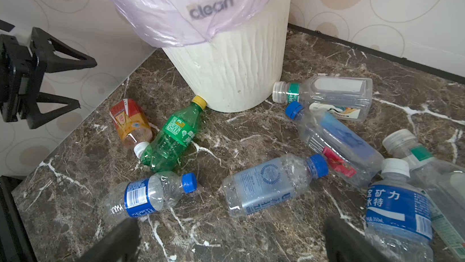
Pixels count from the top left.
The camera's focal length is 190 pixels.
If the blue-labelled bottle at (354, 159) and the blue-capped bottle at (147, 196) swapped places, which one would move rightward in the picture, the blue-capped bottle at (147, 196) or the blue-labelled bottle at (354, 159)?
The blue-capped bottle.
Tap the blue-labelled bottle at (354, 159) on its right side, camera view. Does the blue-labelled bottle at (354, 159) end up farther or closer, relative to the blue-capped bottle at (147, 196)?
Closer.
